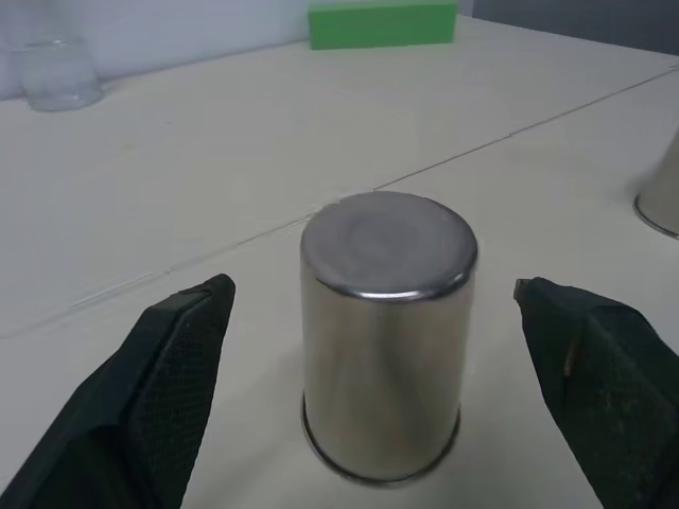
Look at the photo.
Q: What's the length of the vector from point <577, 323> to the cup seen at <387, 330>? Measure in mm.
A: It comes to 42 millimetres.
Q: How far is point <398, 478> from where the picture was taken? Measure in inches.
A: 5.4 inches from the camera.
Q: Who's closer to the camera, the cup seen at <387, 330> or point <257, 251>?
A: The cup seen at <387, 330>, by the look of it.
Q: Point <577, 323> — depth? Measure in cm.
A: It's about 7.3 centimetres away.
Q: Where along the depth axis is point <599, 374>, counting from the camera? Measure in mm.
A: Somewhere near 68 millimetres.
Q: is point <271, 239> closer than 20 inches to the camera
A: yes
